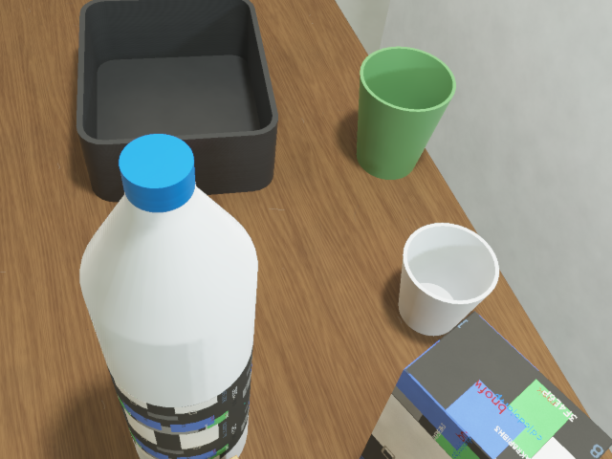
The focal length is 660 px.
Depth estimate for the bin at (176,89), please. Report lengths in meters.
0.741 m.
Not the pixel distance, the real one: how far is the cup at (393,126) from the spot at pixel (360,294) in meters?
0.159 m.
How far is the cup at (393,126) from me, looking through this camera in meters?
0.619 m.
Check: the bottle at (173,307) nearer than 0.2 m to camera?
Nope.
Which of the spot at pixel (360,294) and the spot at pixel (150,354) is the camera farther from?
The spot at pixel (360,294).
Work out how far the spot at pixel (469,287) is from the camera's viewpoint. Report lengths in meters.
0.582 m.
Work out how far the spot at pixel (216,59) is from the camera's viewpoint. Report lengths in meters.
0.777 m.
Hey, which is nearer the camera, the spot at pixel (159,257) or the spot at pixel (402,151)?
The spot at pixel (159,257).
